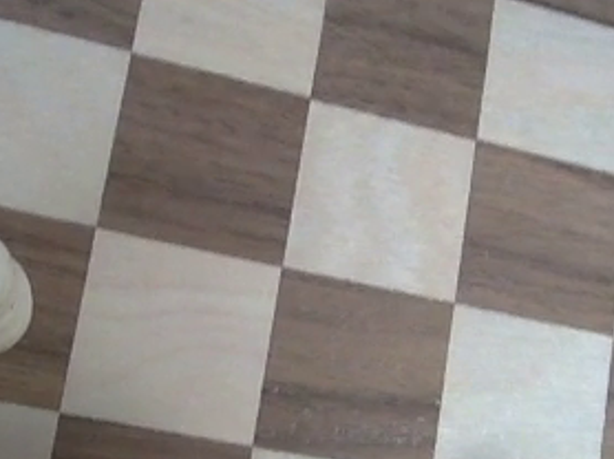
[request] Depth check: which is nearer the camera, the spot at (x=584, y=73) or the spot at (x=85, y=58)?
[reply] the spot at (x=85, y=58)
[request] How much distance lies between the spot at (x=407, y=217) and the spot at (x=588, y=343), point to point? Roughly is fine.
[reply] around 39 mm
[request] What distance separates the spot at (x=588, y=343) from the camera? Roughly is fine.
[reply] around 153 mm
